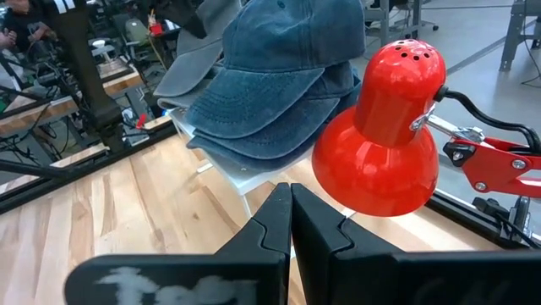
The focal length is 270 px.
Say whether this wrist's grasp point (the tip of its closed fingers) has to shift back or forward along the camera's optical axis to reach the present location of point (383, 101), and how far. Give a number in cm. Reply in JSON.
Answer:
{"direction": "forward", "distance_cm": 10.2}

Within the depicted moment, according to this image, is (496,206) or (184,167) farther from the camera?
(184,167)

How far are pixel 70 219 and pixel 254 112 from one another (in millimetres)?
531

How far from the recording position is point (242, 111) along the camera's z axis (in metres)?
0.267

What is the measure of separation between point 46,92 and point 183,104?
170.4 centimetres

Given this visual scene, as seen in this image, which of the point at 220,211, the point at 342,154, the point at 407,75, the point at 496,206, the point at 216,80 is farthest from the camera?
the point at 220,211

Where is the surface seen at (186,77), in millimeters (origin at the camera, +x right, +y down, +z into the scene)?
(-122, -108, 403)

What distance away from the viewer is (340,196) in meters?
0.262

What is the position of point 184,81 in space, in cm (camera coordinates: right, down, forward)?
(-12.4, -10.2, 40.3)

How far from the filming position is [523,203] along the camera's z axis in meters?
0.359

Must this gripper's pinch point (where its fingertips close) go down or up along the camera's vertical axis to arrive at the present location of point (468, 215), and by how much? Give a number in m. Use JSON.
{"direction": "down", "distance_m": 0.067}

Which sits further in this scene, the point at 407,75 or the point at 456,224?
the point at 456,224

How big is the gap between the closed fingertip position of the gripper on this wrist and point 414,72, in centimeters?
14.8

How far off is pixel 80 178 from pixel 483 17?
4.704 m

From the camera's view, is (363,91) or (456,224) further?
(456,224)

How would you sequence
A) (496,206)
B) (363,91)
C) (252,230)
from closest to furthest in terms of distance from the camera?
1. (252,230)
2. (363,91)
3. (496,206)

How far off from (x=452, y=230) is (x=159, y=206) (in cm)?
49.4

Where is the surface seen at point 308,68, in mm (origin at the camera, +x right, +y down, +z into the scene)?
(38, -82, 270)

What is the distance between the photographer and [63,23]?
517 mm

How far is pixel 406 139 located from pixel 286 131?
0.109 m

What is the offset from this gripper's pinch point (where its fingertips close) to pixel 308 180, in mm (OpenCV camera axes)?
(63, 34, 398)

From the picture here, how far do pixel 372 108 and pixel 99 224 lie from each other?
54.9cm

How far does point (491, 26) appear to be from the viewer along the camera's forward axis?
3215 mm

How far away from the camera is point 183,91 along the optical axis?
399 mm

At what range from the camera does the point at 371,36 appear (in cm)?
350.0

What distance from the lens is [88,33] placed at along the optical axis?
565 millimetres

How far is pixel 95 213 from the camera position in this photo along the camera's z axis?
0.565m
